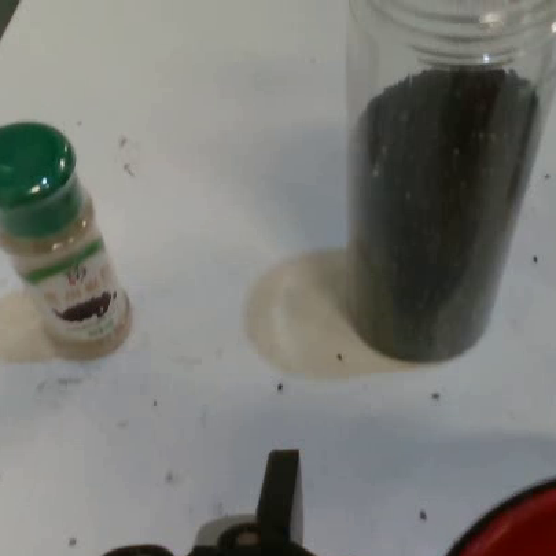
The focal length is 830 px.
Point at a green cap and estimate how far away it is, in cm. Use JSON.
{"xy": [19, 165], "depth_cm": 28.5}
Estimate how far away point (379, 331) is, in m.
0.35
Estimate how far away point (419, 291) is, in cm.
31.6
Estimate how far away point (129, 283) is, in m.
0.39
